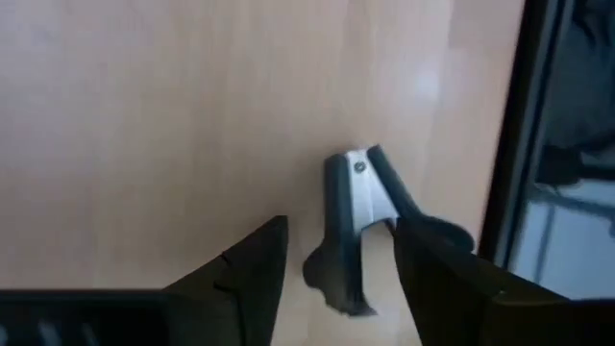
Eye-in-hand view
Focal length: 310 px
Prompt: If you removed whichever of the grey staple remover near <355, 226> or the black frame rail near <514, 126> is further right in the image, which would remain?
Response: the grey staple remover

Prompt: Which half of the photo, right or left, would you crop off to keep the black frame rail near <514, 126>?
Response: left

